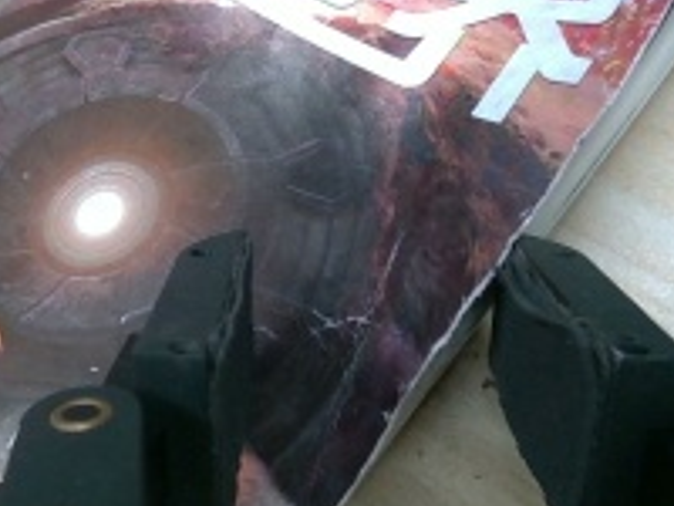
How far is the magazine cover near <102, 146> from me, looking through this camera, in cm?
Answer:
12.3 centimetres.
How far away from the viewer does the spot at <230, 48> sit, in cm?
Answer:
12.3 centimetres.
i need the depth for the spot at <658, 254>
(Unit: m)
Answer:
0.118 metres.
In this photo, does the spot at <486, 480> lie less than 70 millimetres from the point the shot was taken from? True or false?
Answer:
False.
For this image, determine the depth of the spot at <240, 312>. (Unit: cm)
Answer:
8.1 centimetres.
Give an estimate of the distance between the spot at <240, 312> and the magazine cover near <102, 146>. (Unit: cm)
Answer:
5.7 centimetres.
